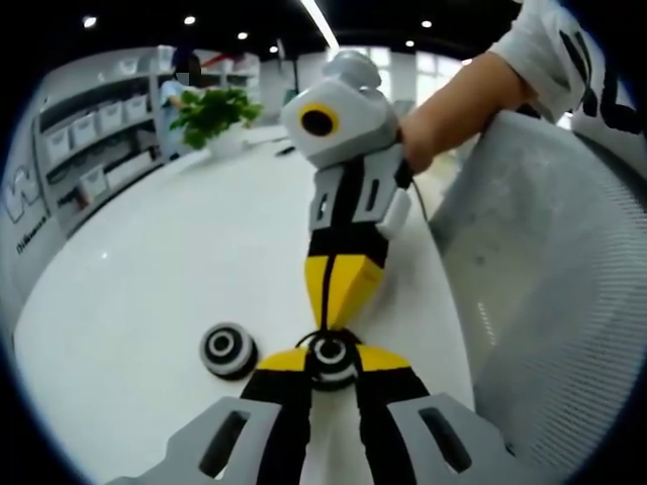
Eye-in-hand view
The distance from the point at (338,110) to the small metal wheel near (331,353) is 15.4 cm.
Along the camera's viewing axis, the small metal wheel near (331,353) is 12.2 cm out.
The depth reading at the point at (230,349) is 12.2 cm.
